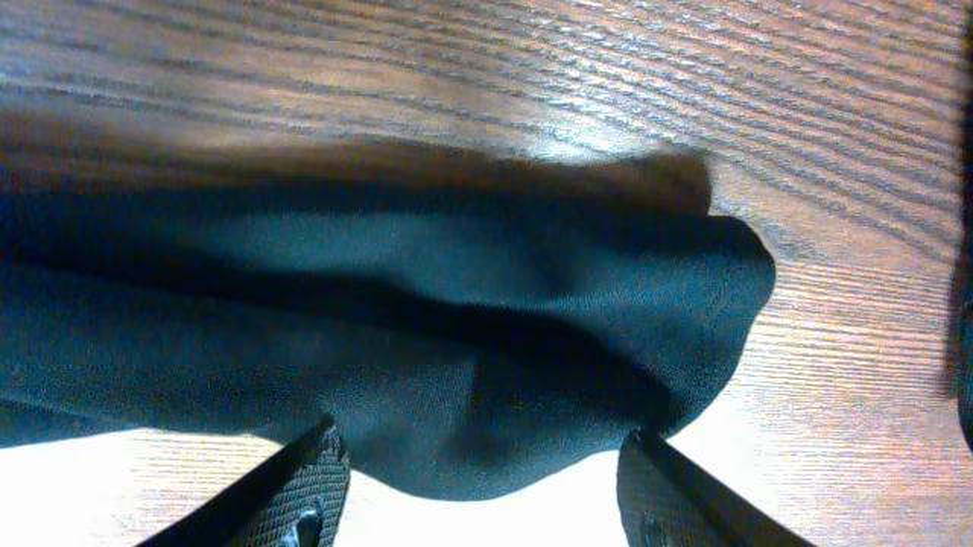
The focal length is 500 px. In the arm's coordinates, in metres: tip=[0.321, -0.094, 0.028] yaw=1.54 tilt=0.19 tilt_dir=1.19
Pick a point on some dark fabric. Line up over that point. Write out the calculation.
Dark fabric: pixel (502, 327)
Going straight down, the gripper lands at: (470, 405)
Error right in the picture ≈ 0.010 m
Error up in the picture ≈ 0.012 m
Picture right, in the arm's axes = (cos(yaw), sin(yaw)) = (cos(1.54), sin(1.54)) = (0.031, 1.000)
Picture up, in the arm's axes = (-sin(yaw), cos(yaw)) = (-1.000, 0.031)
Move = error right · picture right + error up · picture up = 0.010 · (0.031, 1.000) + 0.012 · (-1.000, 0.031) = (-0.012, 0.010) m
Goal = tip + move = (0.321, -0.094) + (-0.012, 0.010) = (0.309, -0.084) m
Length of the move = √((-0.012)² + 0.010²) = 0.016 m
Lined up already (within 0.02 m)? 0.016 < 0.02, so yes
